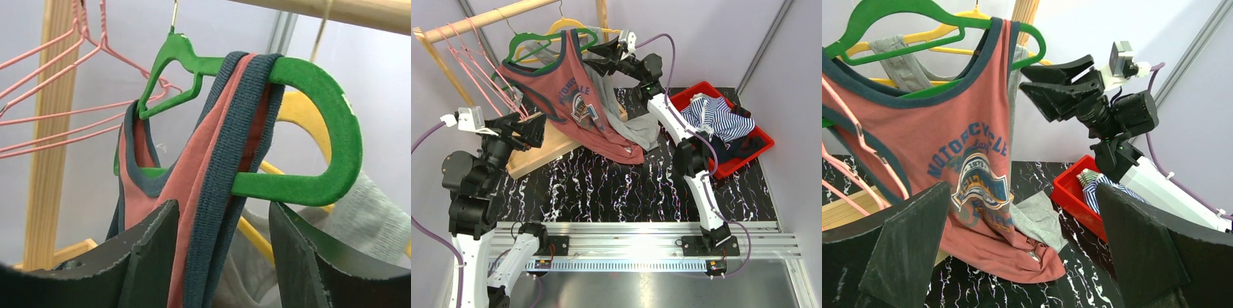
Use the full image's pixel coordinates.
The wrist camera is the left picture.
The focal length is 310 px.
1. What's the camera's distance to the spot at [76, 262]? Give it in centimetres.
It's 7.8 cm away.
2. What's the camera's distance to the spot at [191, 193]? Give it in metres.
I'd estimate 0.163 m.
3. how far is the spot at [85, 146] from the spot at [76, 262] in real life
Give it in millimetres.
It's about 584 mm.
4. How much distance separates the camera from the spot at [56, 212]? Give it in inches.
About 21.9 in.
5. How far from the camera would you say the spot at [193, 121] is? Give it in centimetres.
Around 67.3 cm.
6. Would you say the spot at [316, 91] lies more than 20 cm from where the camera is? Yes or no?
No
